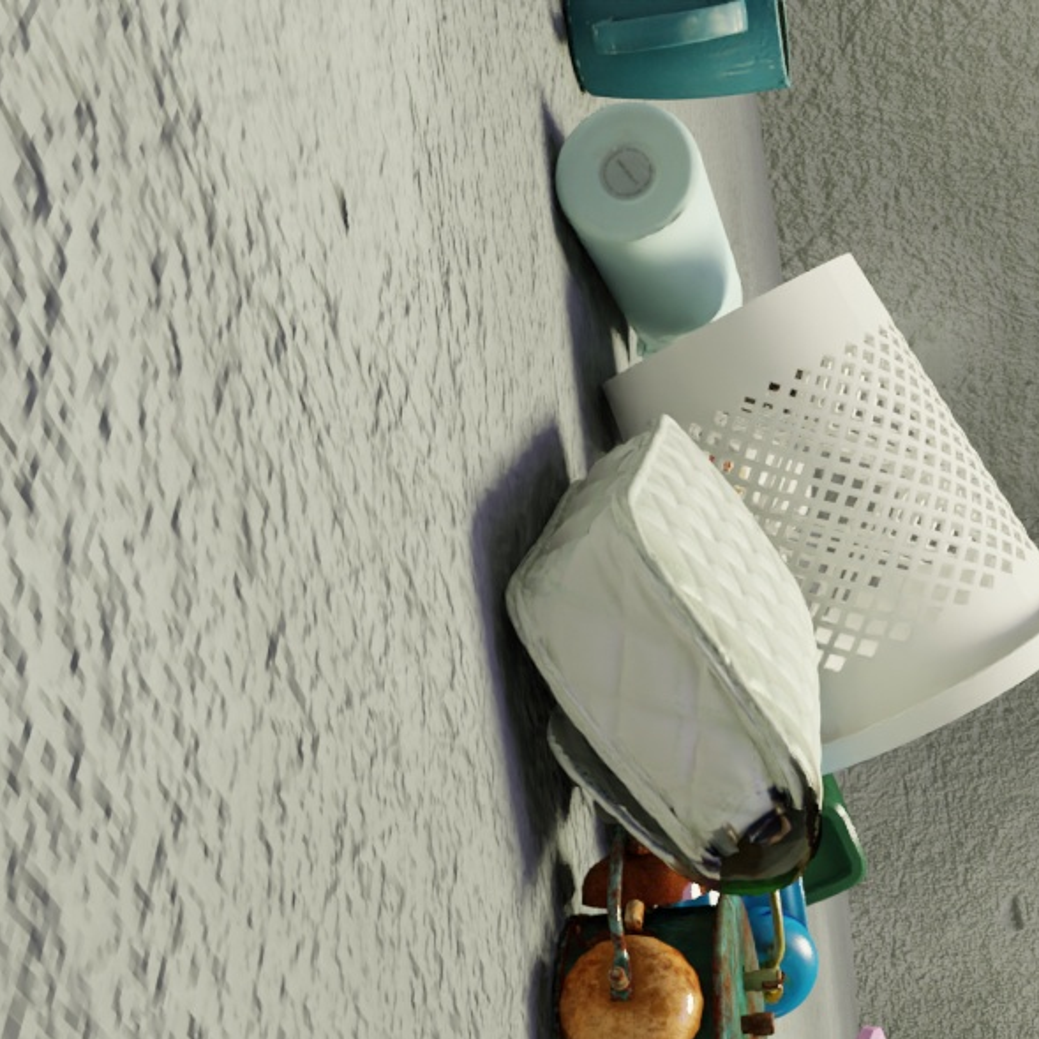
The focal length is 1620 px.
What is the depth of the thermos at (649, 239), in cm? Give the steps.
Opposite edges: (595, 109), (704, 325)
Actual size parallel to the image plane: about 11.9 cm
Apparent size = sqrt((704 - 595)^2 + (325 - 109)^2) = 242 px
Depth = focal length * actual size / apparent size = 1620 * 11.9 / 242 = 79.7 cm
